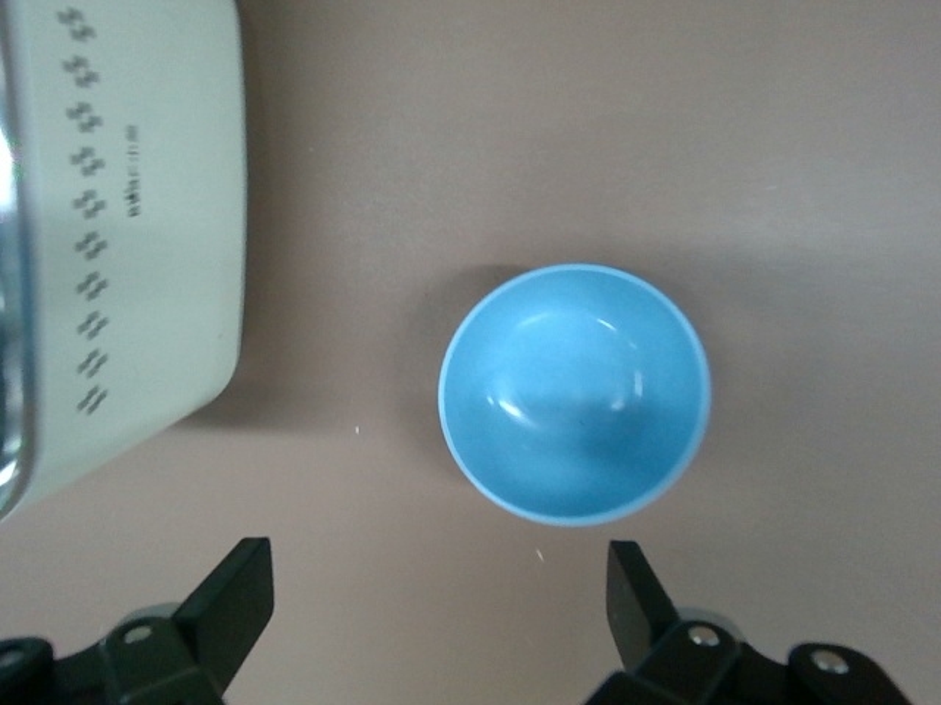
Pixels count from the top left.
i wonder if the blue bowl is wider than 2.3 in
Yes or no?
yes

What's the camera depth reading for the blue bowl?
Roughly 12.8 in.

